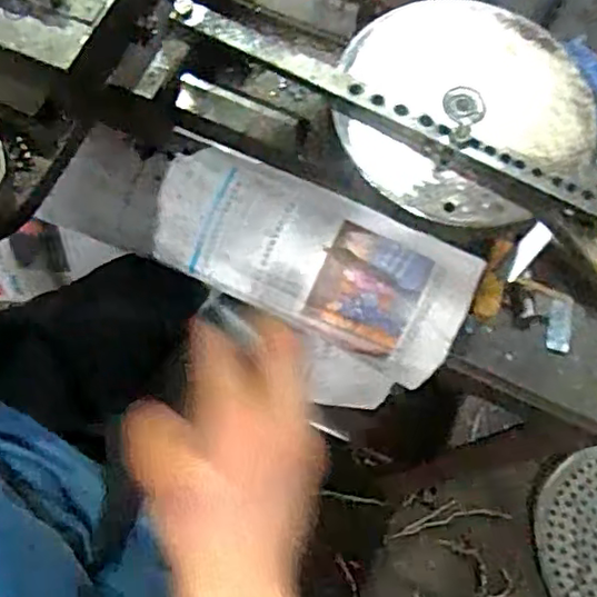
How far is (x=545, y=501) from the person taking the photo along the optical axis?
4.188 ft

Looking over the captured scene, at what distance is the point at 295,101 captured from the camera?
55.1cm

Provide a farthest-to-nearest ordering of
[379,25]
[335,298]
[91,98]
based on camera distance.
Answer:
[335,298], [379,25], [91,98]

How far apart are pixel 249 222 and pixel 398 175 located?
0.146m

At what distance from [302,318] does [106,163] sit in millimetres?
229

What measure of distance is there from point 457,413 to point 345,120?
76.0 cm

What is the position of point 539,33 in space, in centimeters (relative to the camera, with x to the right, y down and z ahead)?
(18.2, -20.4, 53.6)

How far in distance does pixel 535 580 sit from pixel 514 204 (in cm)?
97.6

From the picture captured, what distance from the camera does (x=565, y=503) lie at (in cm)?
127.7

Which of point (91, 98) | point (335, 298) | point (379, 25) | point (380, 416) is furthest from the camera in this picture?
point (380, 416)

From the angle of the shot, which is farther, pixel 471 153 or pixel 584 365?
pixel 584 365

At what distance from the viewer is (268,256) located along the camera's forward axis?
577mm

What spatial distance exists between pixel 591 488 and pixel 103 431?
3.362ft

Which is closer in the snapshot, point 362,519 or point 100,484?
point 100,484

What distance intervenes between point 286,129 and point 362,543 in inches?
36.00

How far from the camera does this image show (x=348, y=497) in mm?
1242

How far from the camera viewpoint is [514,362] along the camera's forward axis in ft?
1.959

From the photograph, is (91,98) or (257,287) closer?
(91,98)

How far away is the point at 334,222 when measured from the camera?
583 mm

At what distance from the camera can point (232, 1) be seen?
21.32 inches

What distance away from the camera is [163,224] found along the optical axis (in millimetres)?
590

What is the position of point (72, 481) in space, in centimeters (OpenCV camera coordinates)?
(-17.3, 13.9, 49.8)

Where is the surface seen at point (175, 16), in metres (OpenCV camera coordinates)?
(-0.094, -0.215, 0.495)
